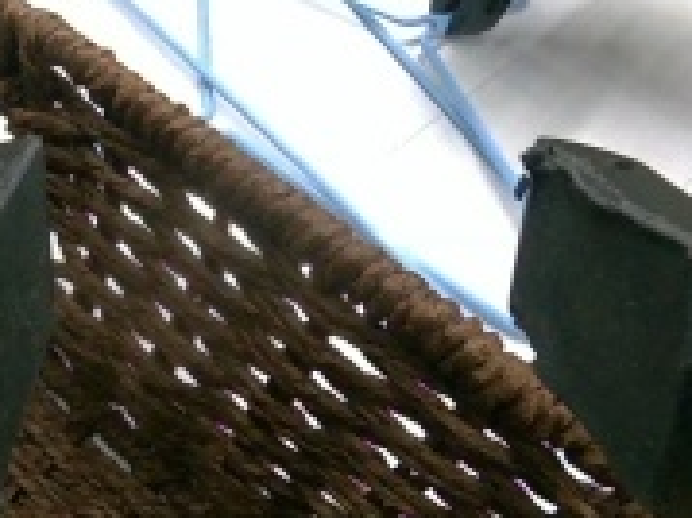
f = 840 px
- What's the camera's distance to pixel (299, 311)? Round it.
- About 6 inches.
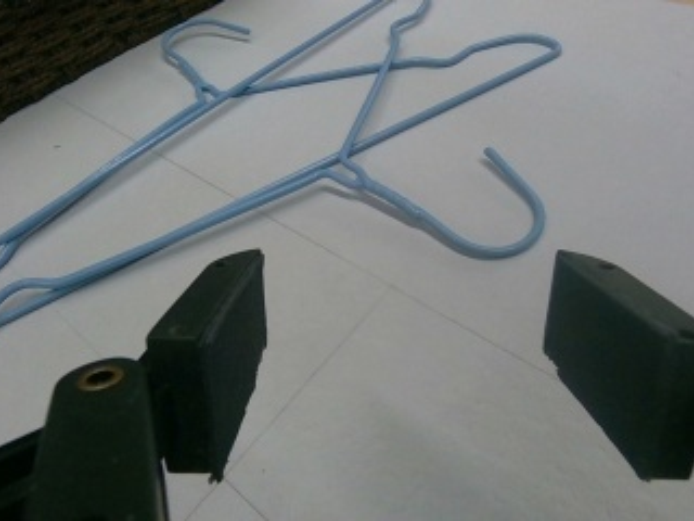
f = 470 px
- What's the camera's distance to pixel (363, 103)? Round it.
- About 11 inches.
